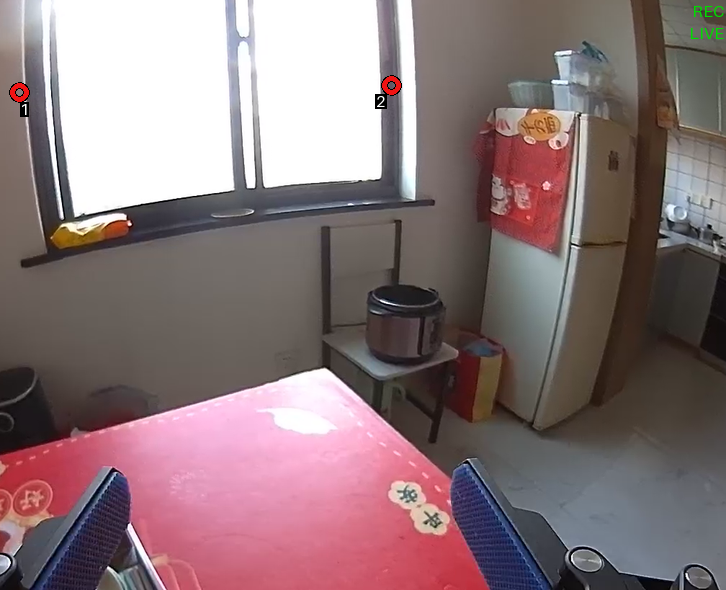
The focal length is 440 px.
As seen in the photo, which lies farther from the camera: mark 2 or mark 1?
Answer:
Mark 2.
